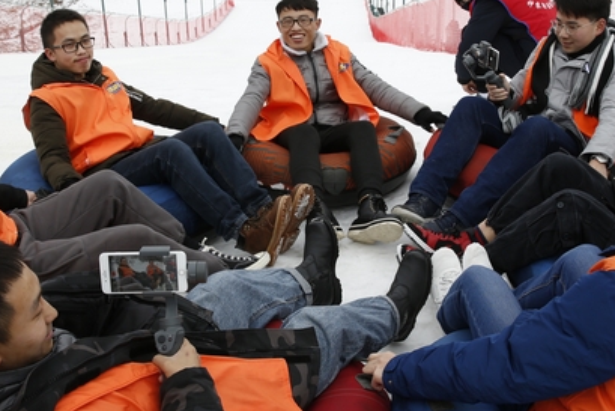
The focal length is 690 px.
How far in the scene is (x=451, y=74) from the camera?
7.80m

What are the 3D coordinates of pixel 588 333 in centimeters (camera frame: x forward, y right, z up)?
(138, 56, -26)

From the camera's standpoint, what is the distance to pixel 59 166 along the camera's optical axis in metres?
3.10

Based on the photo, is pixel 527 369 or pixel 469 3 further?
pixel 469 3

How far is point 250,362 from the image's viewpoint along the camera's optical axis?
1.65m

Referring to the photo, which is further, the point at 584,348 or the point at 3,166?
the point at 3,166

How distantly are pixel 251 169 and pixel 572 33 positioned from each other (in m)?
1.63

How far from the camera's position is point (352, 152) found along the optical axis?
3.57m

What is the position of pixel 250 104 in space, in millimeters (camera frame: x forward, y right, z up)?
(3765, -314, 554)

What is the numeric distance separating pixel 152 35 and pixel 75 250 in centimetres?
1877

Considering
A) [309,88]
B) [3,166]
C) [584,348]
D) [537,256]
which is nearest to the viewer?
[584,348]

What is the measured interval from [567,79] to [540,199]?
31.3 inches

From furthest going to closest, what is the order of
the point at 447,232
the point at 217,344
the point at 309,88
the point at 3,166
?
the point at 3,166
the point at 309,88
the point at 447,232
the point at 217,344

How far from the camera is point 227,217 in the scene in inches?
124

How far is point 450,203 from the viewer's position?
3547 millimetres

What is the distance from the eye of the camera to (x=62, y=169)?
3090 mm

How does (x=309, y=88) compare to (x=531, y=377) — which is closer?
(x=531, y=377)

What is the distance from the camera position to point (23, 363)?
4.64 feet

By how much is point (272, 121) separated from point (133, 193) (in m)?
1.22

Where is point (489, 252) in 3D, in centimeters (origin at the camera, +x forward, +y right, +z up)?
(261, 69, -18)

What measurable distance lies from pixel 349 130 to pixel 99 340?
2.38 m

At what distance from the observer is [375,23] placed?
701 inches

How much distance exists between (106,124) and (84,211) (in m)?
0.83
